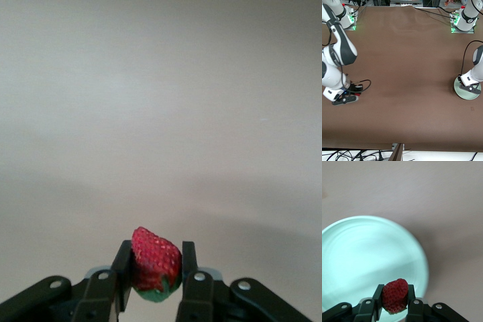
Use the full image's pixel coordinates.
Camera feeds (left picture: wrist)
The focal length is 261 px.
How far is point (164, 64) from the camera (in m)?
0.33
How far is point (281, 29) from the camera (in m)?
0.31
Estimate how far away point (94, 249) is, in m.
0.37
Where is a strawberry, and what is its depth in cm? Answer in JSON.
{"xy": [155, 267], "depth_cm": 12.7}
